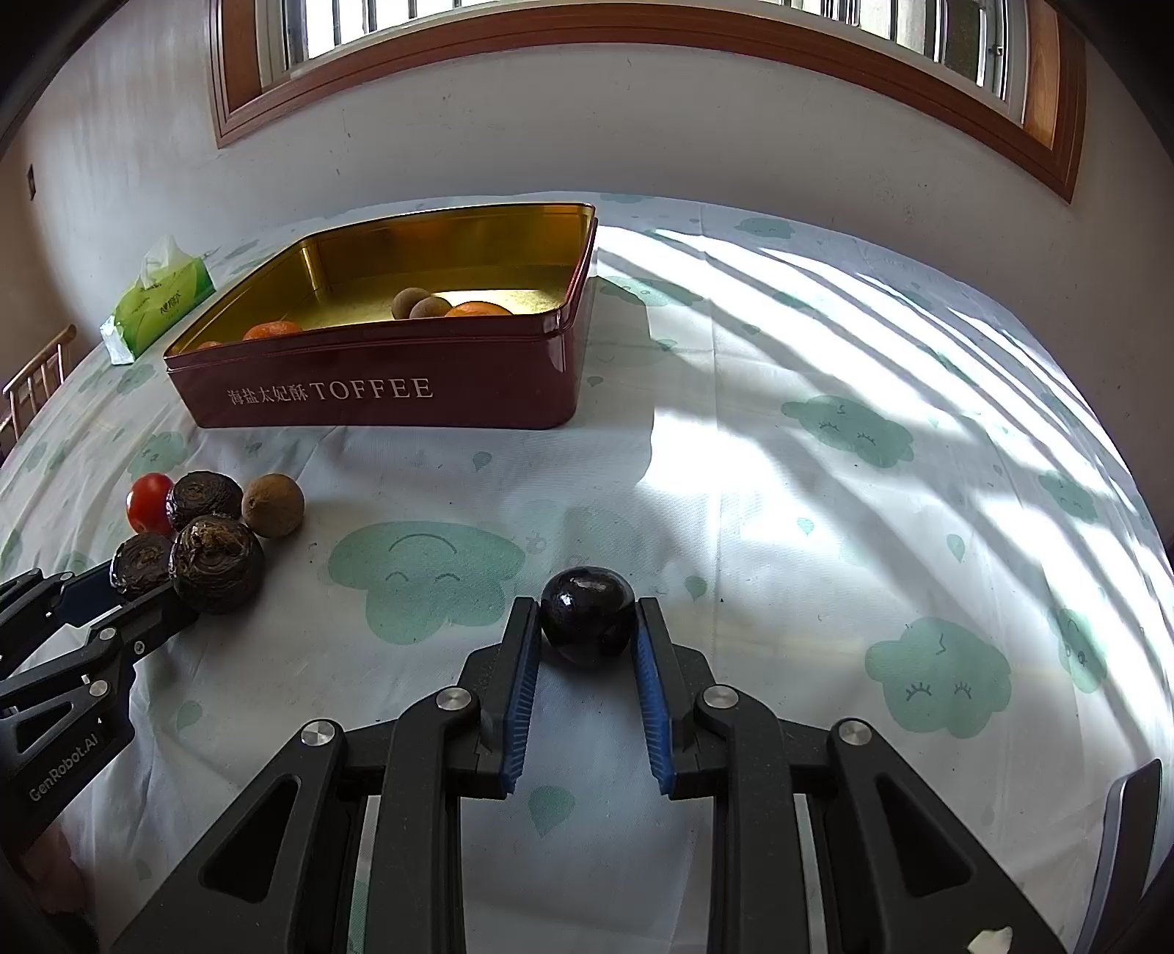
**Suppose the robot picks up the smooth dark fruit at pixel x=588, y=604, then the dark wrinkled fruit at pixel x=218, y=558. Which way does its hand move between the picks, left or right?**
left

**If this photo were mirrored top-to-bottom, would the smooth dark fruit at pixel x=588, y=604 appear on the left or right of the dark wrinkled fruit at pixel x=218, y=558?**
right

